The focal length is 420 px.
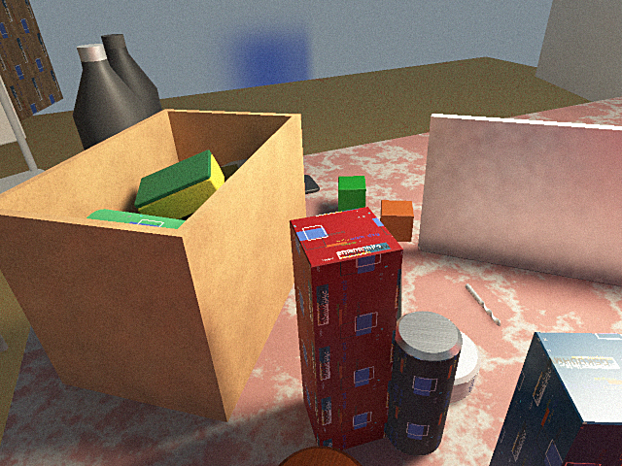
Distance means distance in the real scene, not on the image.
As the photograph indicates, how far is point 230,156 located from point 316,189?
0.891ft

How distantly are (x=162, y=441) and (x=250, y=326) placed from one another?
0.14 m

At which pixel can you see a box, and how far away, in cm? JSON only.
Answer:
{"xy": [346, 322], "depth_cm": 30.0}

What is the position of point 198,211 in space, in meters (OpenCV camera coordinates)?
(-0.089, -0.017, 0.329)

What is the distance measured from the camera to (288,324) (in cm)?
52.6

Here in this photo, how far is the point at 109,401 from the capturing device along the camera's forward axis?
441mm

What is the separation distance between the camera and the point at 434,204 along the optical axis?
0.59 metres

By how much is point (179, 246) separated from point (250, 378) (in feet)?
0.72

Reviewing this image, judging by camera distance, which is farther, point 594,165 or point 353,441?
point 594,165

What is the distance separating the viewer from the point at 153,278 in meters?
0.33

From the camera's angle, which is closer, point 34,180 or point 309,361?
point 309,361

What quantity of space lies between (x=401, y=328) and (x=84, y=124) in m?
0.45

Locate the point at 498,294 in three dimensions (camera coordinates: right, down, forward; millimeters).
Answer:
(250, 83, 557)

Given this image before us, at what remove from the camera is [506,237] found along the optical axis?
0.58m

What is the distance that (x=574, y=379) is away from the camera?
20.6 cm

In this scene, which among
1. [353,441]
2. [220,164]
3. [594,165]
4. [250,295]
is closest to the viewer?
[353,441]

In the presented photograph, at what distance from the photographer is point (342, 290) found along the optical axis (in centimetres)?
28.3

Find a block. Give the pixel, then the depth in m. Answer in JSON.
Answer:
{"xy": [397, 218], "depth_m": 0.651}

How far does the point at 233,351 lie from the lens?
1.346 feet
